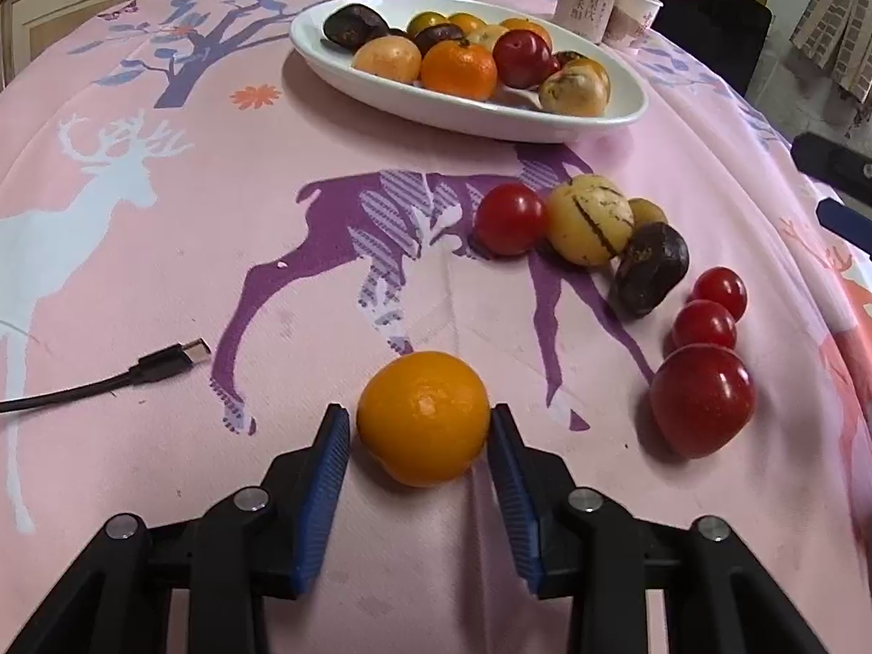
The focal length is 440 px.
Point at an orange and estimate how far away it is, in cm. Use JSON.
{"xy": [424, 411], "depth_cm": 10.2}
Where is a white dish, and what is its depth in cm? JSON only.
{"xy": [512, 124], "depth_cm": 19.8}
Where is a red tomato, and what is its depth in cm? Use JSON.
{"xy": [702, 394], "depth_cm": 11.8}
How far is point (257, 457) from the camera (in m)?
0.12
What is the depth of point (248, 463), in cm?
11.9
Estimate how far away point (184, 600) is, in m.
0.09
